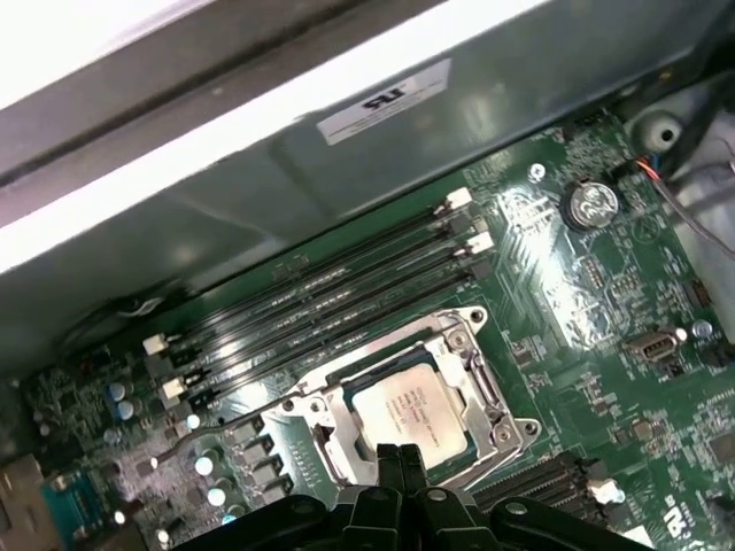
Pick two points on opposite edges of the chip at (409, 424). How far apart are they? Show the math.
Physical size ≈ 4.2 cm
Edge pixels: (390, 377), (427, 467)
Size in the image = √((427 - 390)² + (467 - 377)²) = 97 px
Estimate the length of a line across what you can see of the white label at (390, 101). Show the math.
Physical size ≈ 3.0 cm
Edge pixels: (322, 134), (448, 73)
Size in the image = √((448 - 322)² + (134 - 73)²) = 140 px
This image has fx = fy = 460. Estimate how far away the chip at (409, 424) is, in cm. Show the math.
Distance from the camera = focal length · physical size / size in the image = 460 · 4.2 / 97 = 19.9 cm
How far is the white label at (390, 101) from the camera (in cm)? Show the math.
Distance from the camera = focal length · physical size / size in the image = 460 · 3.0 / 140 = 9.9 cm
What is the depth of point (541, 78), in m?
0.137
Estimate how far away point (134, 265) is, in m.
0.140
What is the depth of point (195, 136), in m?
0.058
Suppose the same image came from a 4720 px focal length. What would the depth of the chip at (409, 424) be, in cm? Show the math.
Distance from the camera = focal length · physical size / size in the image = 4720 · 4.2 / 97 = 204.4 cm
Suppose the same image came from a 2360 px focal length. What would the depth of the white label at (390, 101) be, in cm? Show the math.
Distance from the camera = focal length · physical size / size in the image = 2360 · 3.0 / 140 = 50.6 cm
